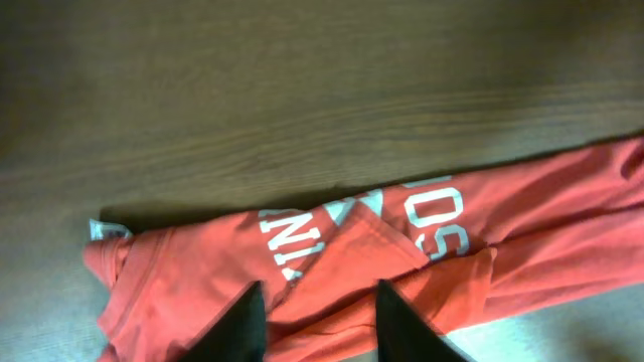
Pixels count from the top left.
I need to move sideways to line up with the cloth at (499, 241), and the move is 16.1 centimetres right.
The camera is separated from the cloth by 29.5 centimetres.
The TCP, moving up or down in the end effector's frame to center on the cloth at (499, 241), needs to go 10.7 centimetres down.
